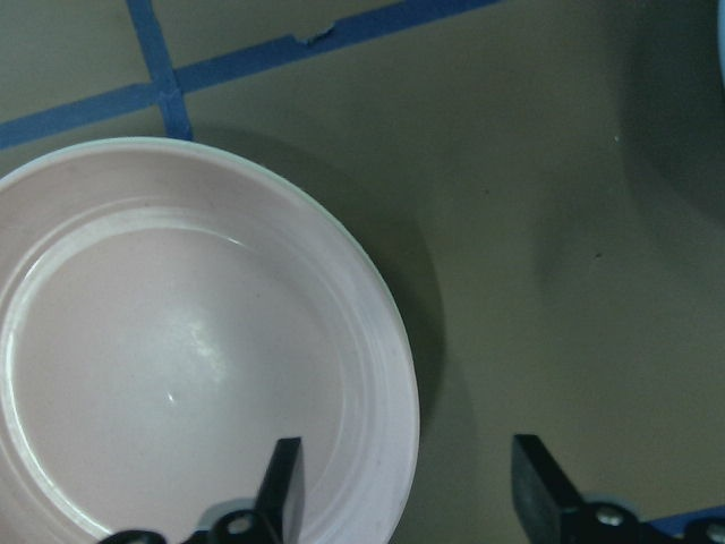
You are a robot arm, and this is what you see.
The spot at x=16, y=77 has a depth from the camera of 21 cm.
The distance of the spot at x=11, y=156 from the spot at x=358, y=504 is about 20 cm.
The distance from the camera to the spot at x=122, y=43 comes out to 20 cm.
